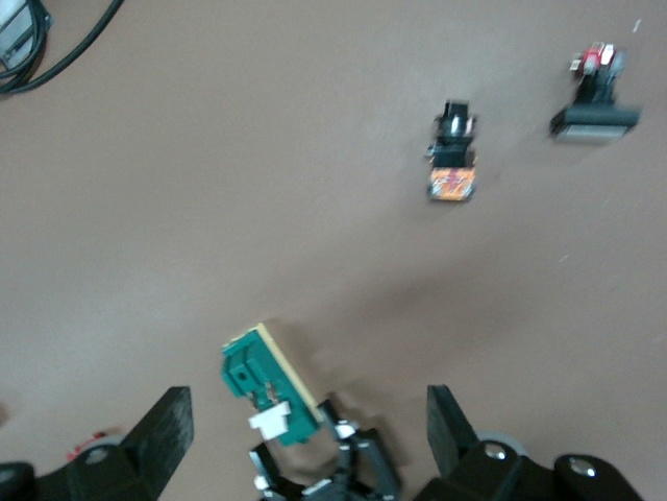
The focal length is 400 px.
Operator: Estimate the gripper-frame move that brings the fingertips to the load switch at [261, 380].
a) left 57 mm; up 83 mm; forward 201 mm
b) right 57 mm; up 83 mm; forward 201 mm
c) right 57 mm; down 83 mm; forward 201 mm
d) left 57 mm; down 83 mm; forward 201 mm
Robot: d)
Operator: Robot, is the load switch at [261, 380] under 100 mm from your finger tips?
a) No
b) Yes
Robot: a)
